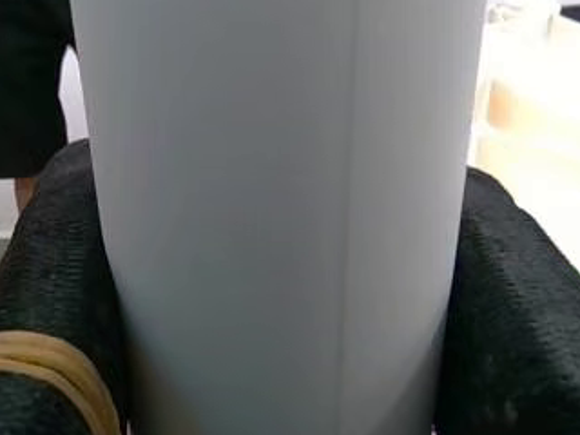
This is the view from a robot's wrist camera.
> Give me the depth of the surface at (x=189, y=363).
6.6 cm
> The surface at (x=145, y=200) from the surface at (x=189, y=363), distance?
1.6 cm
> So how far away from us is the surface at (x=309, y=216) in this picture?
5.8 cm
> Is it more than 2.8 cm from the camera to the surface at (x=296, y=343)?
Yes
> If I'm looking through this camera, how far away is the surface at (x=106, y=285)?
6.7 cm
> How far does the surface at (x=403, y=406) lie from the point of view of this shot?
7.2 cm
